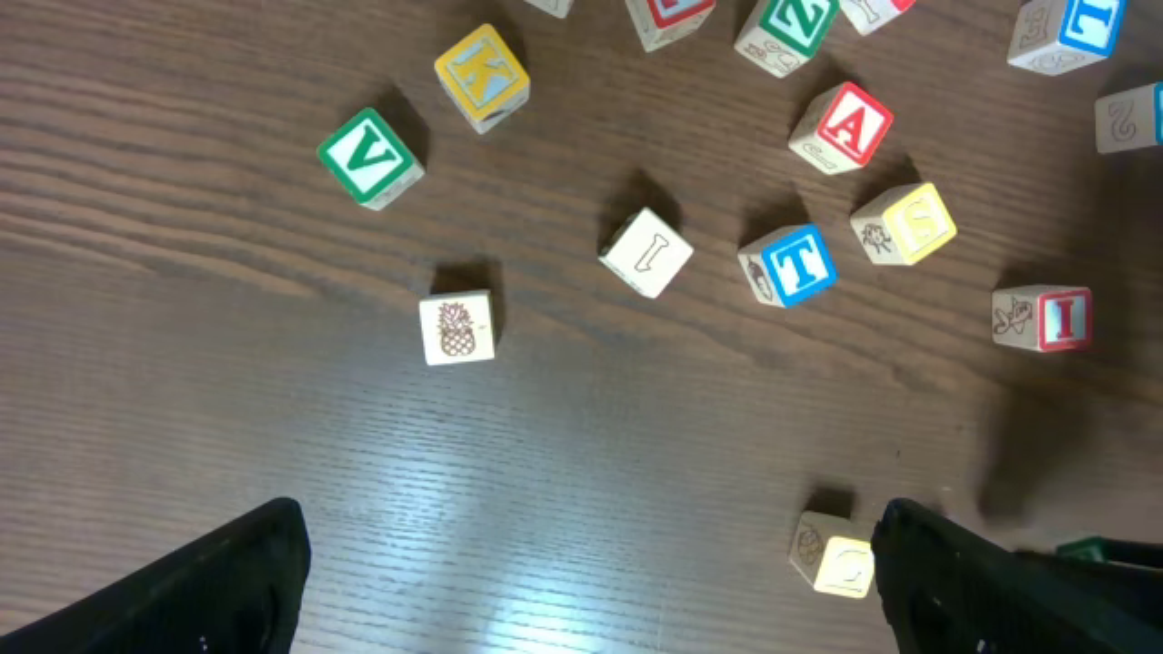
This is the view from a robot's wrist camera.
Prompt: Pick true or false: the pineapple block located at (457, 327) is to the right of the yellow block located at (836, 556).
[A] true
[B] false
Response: [B] false

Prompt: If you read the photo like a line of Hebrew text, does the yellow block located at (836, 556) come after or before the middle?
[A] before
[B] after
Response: [A] before

